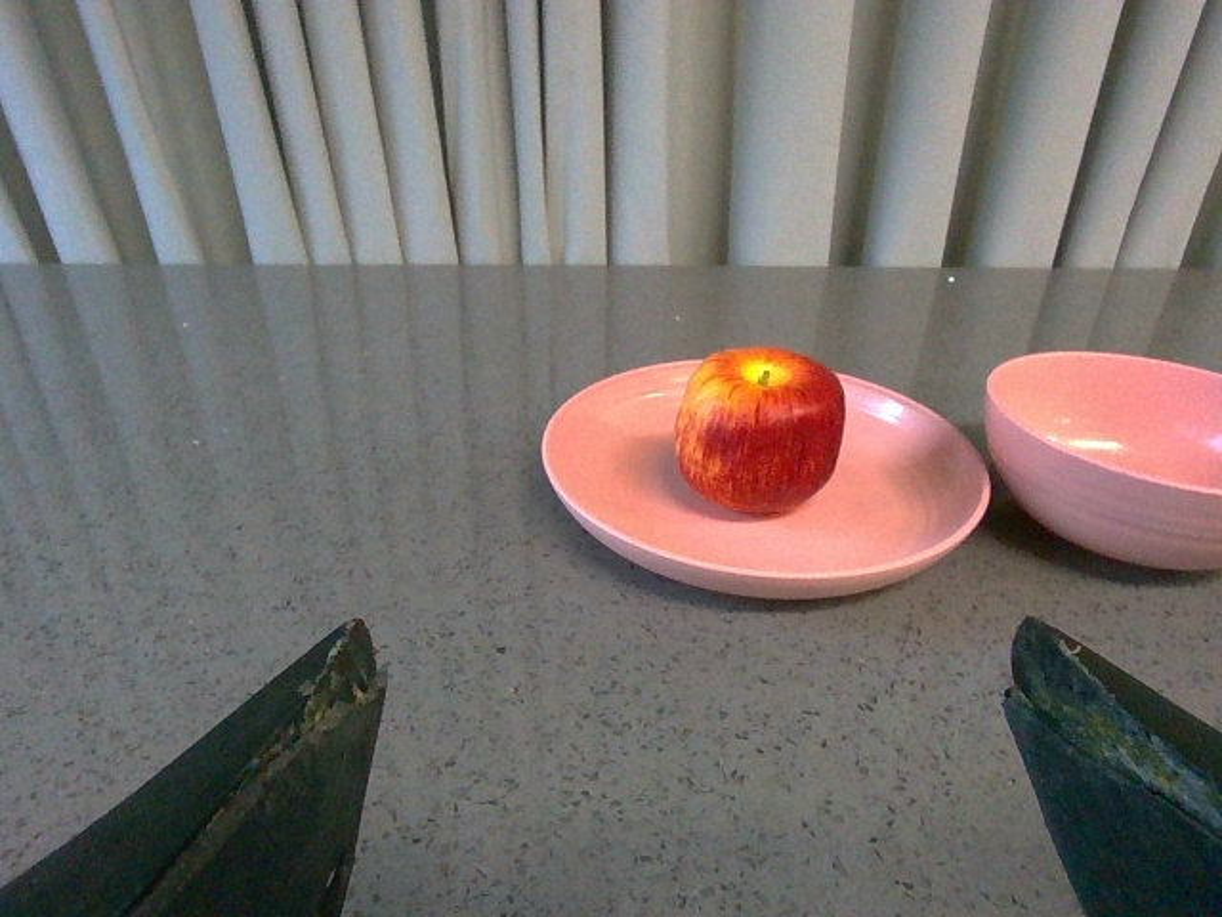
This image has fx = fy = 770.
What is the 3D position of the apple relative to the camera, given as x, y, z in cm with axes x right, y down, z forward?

(5.8, -2.3, 29.4)

